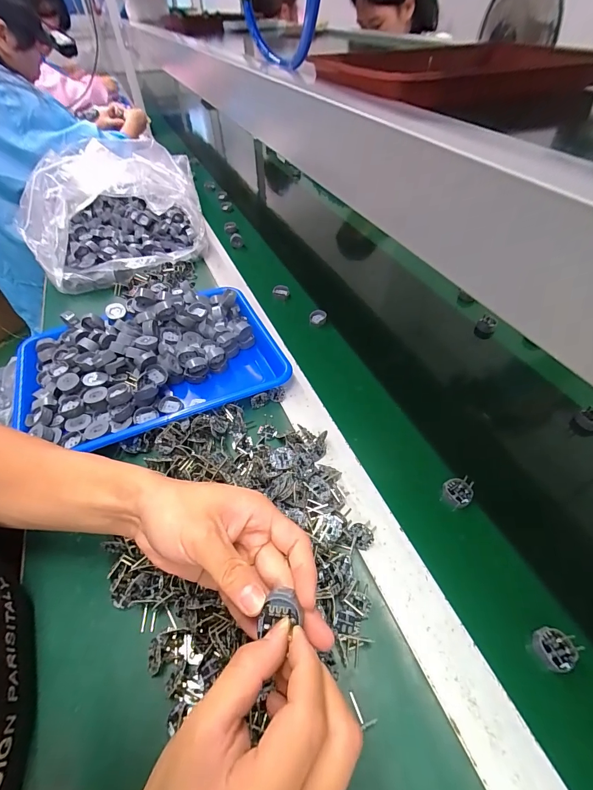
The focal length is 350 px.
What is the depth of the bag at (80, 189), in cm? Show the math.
Opposite edges: (18, 218), (204, 218)
True size: about 37.8 cm
Size in the image = 204 - 18 = 186 px
Depth = focal length * true size / size in the image = 350 * 37.8 / 186 = 71.1 cm
